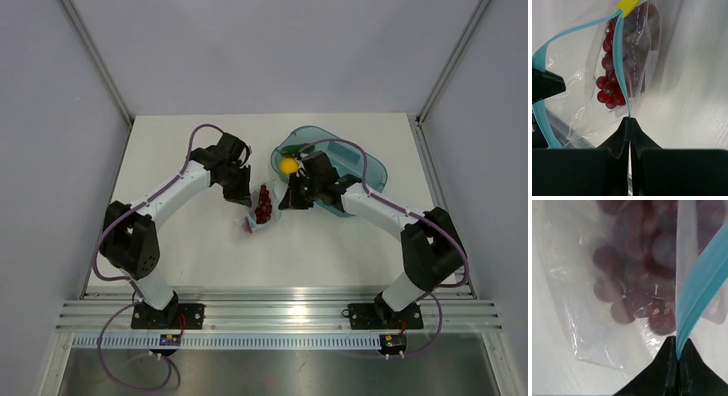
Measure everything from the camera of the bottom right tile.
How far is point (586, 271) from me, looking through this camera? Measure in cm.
24.5 cm
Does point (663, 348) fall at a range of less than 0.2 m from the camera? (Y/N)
Y
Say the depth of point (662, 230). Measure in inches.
8.6 in
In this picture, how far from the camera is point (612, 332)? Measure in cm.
27.8 cm
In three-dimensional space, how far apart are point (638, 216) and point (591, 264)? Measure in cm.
5.2 cm
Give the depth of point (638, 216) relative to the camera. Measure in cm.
22.2 cm
